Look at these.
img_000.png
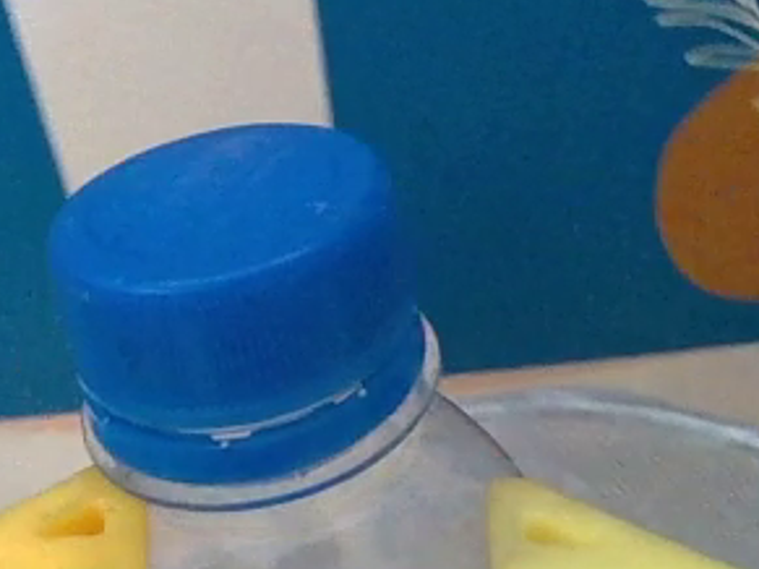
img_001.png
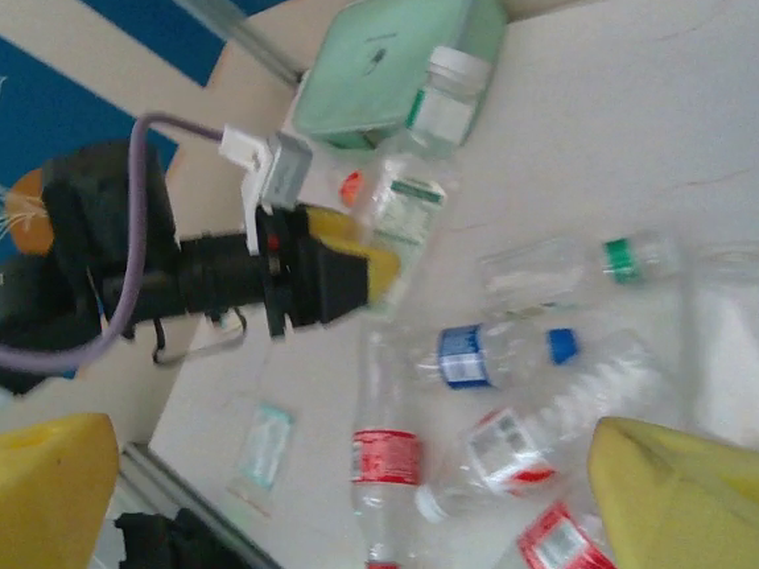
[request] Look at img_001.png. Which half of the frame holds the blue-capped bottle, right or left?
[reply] right
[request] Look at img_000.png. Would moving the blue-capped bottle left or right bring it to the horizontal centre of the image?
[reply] right
